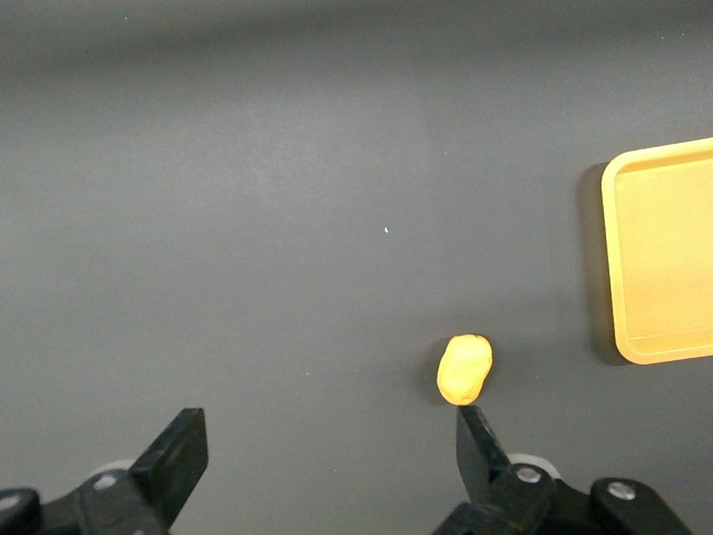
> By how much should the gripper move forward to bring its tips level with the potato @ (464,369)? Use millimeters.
362 mm
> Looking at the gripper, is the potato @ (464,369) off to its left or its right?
right
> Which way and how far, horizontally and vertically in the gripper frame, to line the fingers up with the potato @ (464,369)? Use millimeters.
right by 138 mm, down by 90 mm
